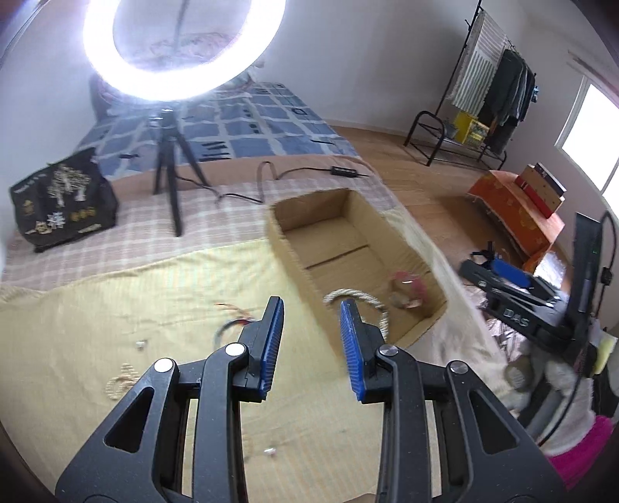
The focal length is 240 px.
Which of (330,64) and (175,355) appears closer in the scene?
(175,355)

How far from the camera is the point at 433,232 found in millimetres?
1070

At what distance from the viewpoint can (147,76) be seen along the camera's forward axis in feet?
0.646

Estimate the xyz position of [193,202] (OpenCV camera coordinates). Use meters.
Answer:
(-0.217, -0.077, 0.401)

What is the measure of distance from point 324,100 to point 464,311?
65.63 inches

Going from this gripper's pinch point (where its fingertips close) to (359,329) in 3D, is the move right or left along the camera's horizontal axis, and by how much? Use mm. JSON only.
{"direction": "right", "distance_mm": 20}

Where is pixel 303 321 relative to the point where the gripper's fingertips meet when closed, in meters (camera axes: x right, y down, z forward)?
(-0.009, 0.066, 0.169)

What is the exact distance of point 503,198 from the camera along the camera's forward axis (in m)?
1.157

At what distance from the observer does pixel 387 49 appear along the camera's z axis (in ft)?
4.137

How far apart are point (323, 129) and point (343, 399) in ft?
2.743

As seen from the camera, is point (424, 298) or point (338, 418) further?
point (424, 298)

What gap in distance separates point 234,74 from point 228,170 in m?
0.257

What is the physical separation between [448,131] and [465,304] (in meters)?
1.802

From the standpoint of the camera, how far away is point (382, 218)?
0.379 metres

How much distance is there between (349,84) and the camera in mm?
1461

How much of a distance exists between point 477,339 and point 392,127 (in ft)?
6.690

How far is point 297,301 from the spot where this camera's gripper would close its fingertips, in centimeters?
19.2

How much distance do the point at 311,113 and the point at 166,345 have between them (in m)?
0.990

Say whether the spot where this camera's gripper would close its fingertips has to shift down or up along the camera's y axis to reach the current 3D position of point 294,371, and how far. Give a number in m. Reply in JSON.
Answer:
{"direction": "down", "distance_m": 0.117}

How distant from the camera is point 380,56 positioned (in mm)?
1303

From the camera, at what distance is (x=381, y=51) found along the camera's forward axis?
1270 millimetres

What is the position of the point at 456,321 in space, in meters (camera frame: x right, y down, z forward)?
(0.255, 0.135, 0.344)

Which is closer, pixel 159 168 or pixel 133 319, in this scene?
pixel 133 319

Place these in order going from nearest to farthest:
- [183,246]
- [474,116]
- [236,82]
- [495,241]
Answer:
[183,246], [236,82], [495,241], [474,116]

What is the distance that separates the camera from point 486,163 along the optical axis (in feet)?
7.811

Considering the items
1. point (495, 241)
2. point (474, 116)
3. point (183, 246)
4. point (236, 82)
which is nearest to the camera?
point (183, 246)

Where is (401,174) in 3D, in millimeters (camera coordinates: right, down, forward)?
(583, -442, 1401)
